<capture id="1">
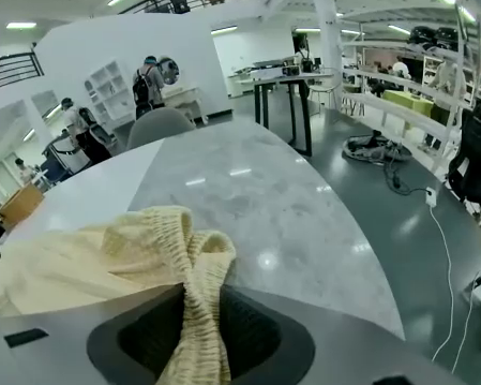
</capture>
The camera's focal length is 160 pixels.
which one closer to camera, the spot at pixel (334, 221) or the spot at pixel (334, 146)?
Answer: The spot at pixel (334, 221) is in front.
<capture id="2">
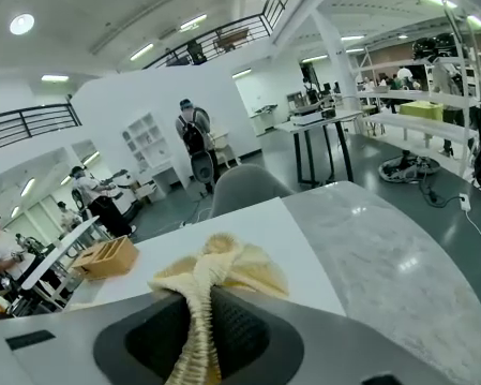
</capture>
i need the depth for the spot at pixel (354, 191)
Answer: I'd estimate 0.46 metres.
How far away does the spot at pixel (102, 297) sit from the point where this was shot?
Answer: The depth is 0.35 metres.
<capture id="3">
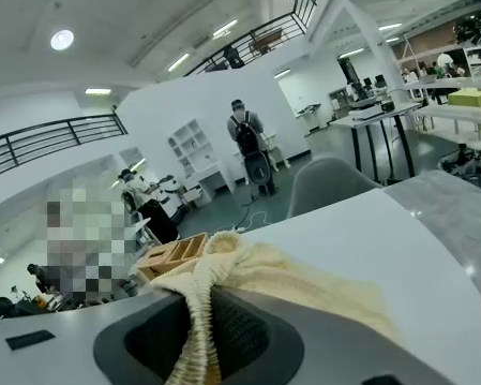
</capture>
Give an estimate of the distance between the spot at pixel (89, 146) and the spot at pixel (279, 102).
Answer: Approximately 4.33 metres.
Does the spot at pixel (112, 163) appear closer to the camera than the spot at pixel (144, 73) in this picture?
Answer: yes
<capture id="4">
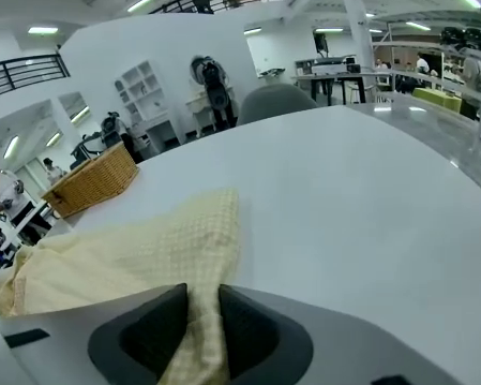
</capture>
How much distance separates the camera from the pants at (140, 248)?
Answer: That's 0.11 metres.
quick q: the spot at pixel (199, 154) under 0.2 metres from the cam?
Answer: no
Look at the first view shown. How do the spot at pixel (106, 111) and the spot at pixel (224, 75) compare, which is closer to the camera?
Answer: The spot at pixel (106, 111), it seems.
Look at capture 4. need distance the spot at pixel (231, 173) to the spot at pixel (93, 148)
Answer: That's roughly 3.47 metres.
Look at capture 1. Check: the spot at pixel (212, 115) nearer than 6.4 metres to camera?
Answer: yes
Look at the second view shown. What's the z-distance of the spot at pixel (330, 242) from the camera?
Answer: That's 0.34 metres.
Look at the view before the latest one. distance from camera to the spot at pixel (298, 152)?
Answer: I'd estimate 3.60 metres.
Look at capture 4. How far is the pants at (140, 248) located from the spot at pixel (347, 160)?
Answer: Around 0.26 metres, point to point.
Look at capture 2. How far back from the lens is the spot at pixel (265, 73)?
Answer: Around 5.07 metres.
